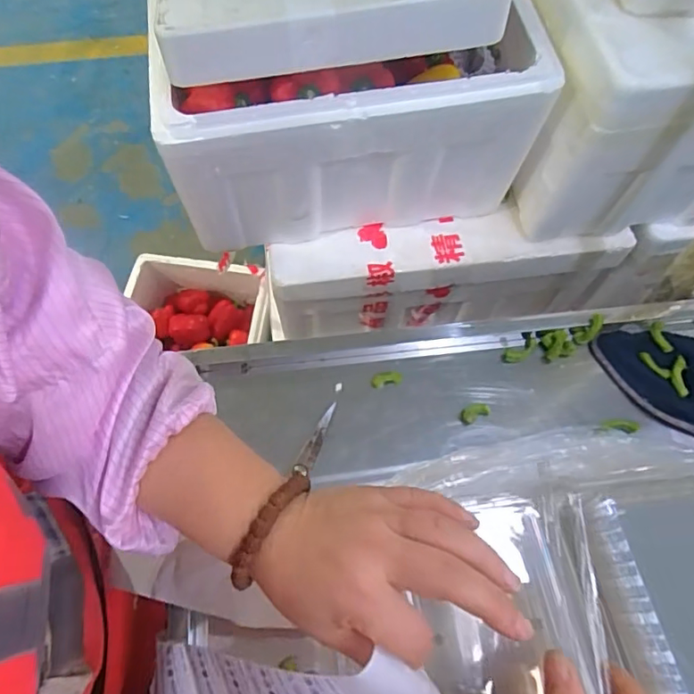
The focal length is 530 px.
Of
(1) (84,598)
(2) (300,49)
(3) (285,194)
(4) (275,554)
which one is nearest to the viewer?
(4) (275,554)

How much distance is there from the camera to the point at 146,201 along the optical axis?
5.000 feet

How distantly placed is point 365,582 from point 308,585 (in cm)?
3.3

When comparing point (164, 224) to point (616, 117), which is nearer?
point (616, 117)

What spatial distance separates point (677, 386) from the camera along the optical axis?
1.847 ft

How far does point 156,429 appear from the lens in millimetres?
307

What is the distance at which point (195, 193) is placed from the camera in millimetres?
591

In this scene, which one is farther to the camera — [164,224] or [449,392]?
[164,224]

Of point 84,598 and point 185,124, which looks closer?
point 84,598

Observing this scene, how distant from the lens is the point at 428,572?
0.289 metres

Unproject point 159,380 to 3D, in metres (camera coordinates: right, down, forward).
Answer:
(-0.116, 0.019, 0.324)

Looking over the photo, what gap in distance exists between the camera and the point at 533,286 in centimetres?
86.3

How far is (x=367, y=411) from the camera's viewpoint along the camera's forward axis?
551 millimetres

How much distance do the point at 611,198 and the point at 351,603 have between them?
0.611m

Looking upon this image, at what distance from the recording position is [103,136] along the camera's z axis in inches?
63.64

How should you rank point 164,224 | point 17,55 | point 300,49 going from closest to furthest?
point 300,49 → point 164,224 → point 17,55

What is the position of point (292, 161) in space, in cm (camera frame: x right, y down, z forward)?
(-6.2, -20.8, 57.1)

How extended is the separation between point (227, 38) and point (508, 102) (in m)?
0.302

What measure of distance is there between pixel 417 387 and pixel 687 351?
0.267m

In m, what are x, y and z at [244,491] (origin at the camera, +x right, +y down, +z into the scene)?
(-0.061, 0.082, 0.324)

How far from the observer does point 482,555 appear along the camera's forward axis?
0.298 m

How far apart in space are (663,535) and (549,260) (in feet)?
1.400

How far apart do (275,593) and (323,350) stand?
0.914 ft
